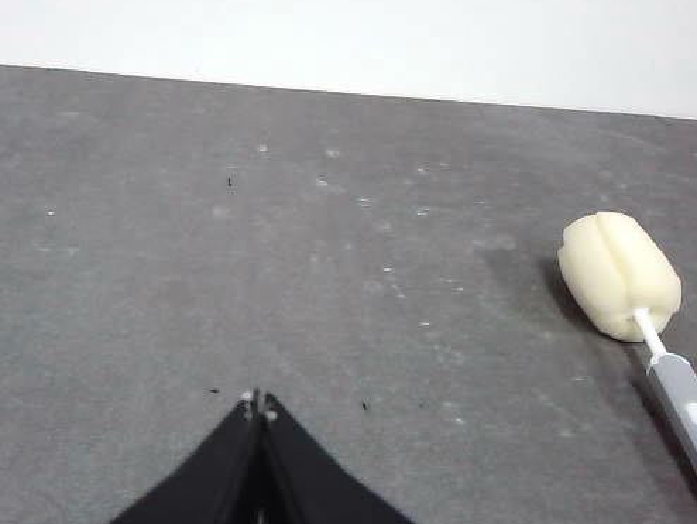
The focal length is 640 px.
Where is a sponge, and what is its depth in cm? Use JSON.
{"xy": [617, 271], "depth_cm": 36.1}
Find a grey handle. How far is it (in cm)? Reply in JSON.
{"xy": [673, 377], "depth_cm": 31.1}
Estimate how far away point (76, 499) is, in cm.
24.7
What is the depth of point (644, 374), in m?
0.344
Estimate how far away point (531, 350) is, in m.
0.352
